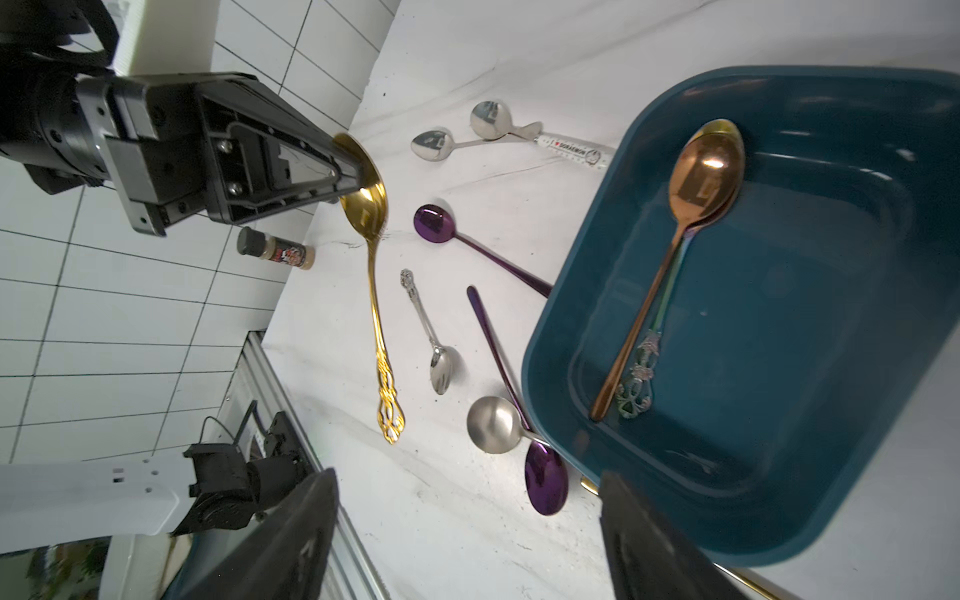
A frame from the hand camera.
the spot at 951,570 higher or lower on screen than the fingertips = Lower.
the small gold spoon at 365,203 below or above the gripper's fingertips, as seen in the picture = Above.
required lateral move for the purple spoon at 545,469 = Right.
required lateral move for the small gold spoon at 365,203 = Left.
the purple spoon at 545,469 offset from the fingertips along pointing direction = 0.126 m.
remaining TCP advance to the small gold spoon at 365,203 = 0.127 m.
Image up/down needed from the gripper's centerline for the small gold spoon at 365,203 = Up.
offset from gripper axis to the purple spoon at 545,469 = 0.063 m to the right and 0.151 m down.
